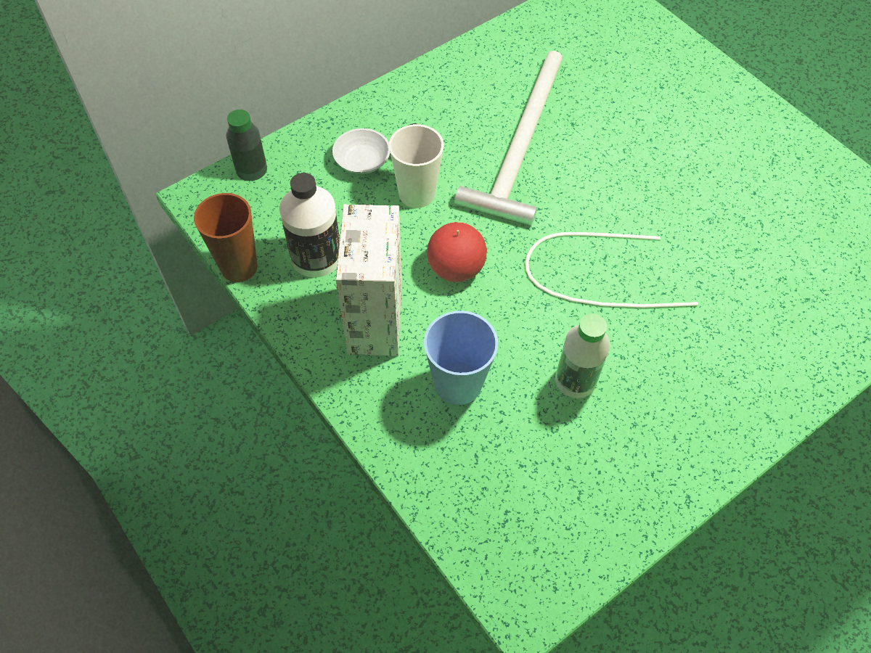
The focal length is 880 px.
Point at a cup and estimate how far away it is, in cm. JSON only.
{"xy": [460, 353], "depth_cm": 107.2}
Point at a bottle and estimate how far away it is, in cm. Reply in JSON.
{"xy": [583, 357], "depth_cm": 98.8}
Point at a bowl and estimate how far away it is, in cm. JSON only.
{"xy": [361, 151], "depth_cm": 126.2}
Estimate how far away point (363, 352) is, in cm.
109.0
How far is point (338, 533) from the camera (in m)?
1.62
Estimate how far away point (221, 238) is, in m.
1.05
